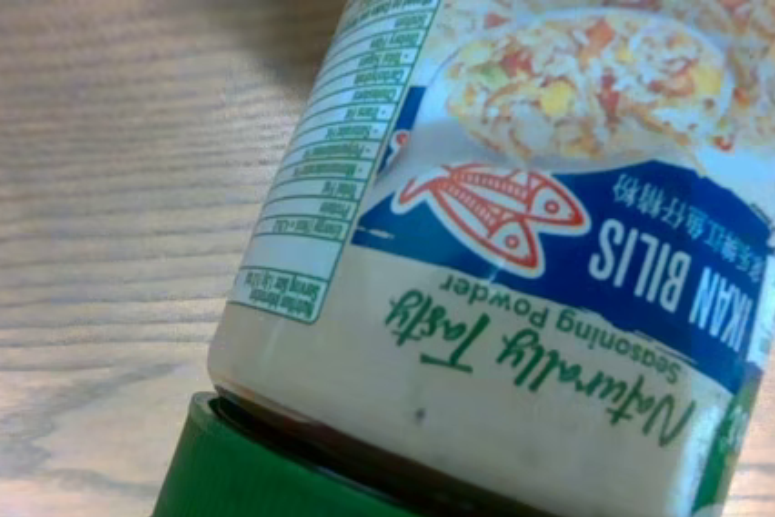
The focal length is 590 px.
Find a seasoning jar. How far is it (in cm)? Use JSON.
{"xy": [492, 346], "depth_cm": 6.0}
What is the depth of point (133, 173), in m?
0.16
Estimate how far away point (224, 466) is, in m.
0.06
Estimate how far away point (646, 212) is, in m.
0.06
